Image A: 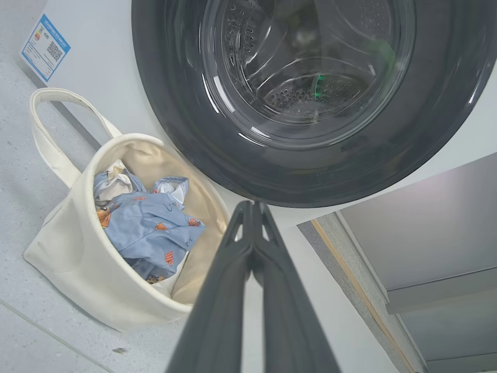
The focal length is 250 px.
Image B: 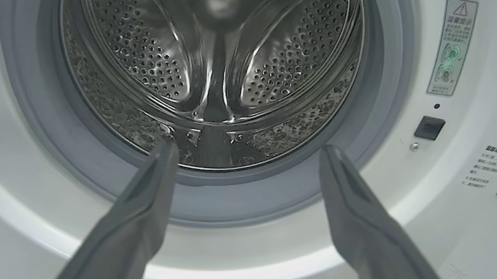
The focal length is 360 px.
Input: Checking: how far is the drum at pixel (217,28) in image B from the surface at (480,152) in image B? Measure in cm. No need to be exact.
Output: 46
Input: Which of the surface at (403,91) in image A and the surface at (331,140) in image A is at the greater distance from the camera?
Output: surface at (331,140) in image A
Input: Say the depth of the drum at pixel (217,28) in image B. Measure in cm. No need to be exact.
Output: 62
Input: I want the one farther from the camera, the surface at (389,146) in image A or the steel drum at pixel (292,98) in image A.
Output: steel drum at pixel (292,98) in image A
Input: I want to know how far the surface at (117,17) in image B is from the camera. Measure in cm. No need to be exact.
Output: 59
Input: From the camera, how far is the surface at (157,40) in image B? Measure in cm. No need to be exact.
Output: 63
